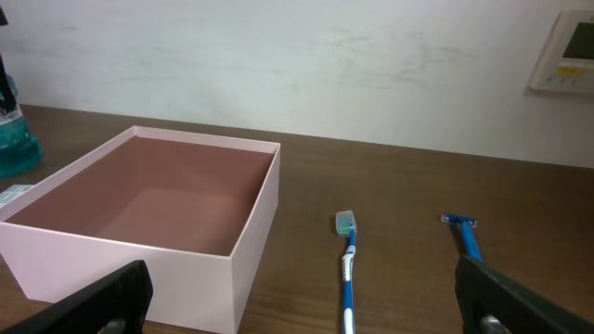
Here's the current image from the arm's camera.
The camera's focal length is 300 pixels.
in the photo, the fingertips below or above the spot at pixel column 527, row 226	Below.
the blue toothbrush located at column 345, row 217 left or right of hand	Right.
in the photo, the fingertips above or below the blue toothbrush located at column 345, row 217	Below.
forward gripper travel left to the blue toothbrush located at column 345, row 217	24 cm.
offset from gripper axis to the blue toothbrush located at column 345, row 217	Right 6 cm, down 14 cm.
